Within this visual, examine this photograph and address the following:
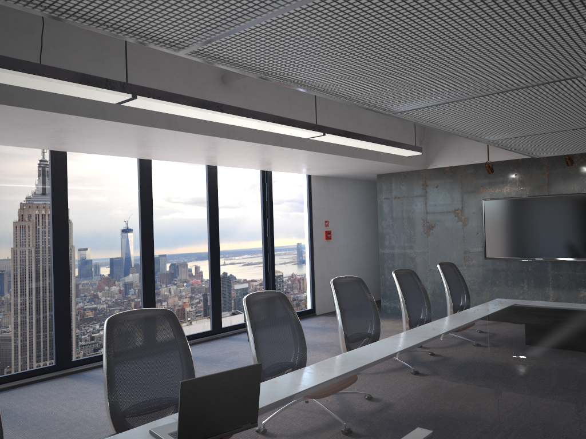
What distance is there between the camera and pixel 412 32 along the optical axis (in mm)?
1942

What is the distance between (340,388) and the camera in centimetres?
262

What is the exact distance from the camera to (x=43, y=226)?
5.73m

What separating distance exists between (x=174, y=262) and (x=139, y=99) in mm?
4059

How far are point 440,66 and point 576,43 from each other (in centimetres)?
55

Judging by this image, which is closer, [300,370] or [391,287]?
[300,370]

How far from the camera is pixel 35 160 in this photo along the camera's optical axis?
569 centimetres

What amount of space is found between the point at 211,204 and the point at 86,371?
287 centimetres

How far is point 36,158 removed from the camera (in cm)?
570

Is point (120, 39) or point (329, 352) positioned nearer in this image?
point (120, 39)

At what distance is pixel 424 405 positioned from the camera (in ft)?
7.65

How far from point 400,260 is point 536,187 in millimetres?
2577

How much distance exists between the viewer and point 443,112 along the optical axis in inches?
131

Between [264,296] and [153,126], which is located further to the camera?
[153,126]

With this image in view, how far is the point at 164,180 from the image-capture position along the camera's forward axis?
6.98 metres

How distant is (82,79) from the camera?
2.99m

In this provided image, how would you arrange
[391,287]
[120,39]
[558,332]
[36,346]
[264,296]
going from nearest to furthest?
[264,296] < [558,332] < [120,39] < [36,346] < [391,287]

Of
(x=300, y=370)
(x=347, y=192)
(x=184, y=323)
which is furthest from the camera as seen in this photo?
(x=347, y=192)

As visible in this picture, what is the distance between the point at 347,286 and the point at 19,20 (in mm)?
3222

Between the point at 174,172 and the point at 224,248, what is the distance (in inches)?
55.7

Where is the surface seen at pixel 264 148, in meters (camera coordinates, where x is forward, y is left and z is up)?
(5.99, 0.34, 0.83)

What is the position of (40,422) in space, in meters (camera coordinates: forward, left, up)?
(4.34, 2.15, -1.73)

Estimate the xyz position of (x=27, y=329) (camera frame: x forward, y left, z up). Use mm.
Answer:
(5562, 2907, -1207)
